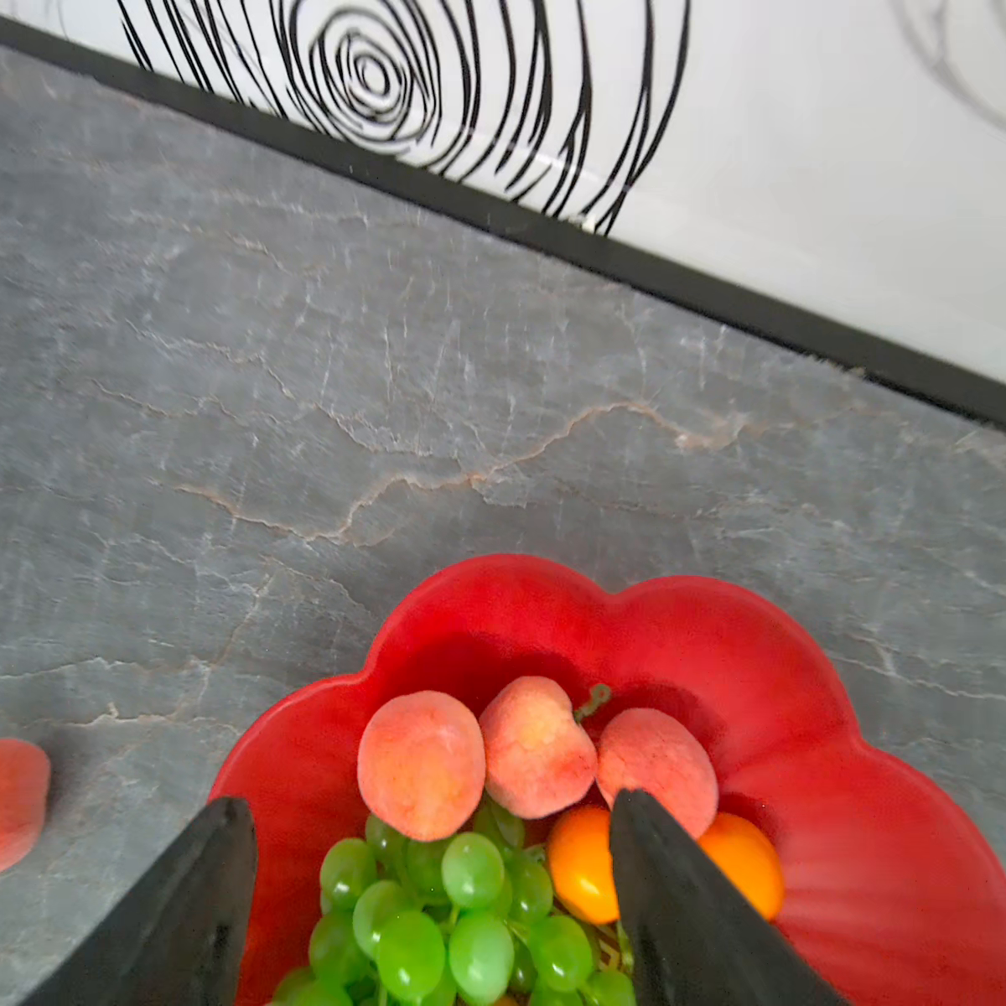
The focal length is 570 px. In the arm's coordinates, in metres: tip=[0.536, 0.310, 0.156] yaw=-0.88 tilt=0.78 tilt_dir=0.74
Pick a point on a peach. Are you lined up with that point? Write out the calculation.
Peach: at (422, 749)
Spot straight below the gripper: (435, 764)
Gap right in the image: about -0.003 m
Gap up in the image: about 0.004 m
Image right, in the arm's axes = (cos(yaw), sin(yaw)) = (cos(-0.88), sin(-0.88)) = (0.637, -0.771)
Image up, in the arm's axes = (-sin(yaw), cos(yaw)) = (0.771, 0.637)
Move = gap right * image right + gap up * image up = -0.003 * (0.637, -0.771) + 0.004 * (0.771, 0.637) = (0.001, 0.005) m
New position = tip + move = (0.536, 0.310) + (0.001, 0.005) = (0.537, 0.315) m
Distance to move = sqrt(0.001^2 + 0.005^2) = 0.005 m
Lined up (within 0.02 m)? 0.005 < 0.02, so yes
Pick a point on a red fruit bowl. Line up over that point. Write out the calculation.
Red fruit bowl: at (902, 916)
Spot straight below the gripper: (435, 764)
Gap right in the image: about 0.145 m
Gap up in the image: about -0.044 m
Image right, in the arm's axes = (cos(yaw), sin(yaw)) = (cos(-0.88), sin(-0.88)) = (0.637, -0.771)
Image up, in the arm's axes = (-sin(yaw), cos(yaw)) = (0.771, 0.637)
Move = gap right * image right + gap up * image up = 0.145 * (0.637, -0.771) + (-0.044) * (0.771, 0.637) = (0.058, -0.140) m
New position = tip + move = (0.536, 0.310) + (0.058, -0.140) = (0.594, 0.170) m
Distance to move = sqrt(0.058^2 + (-0.140)^2) = 0.152 m
Lined up before the move (within 0.02 m)? 0.152 >= 0.02, so no
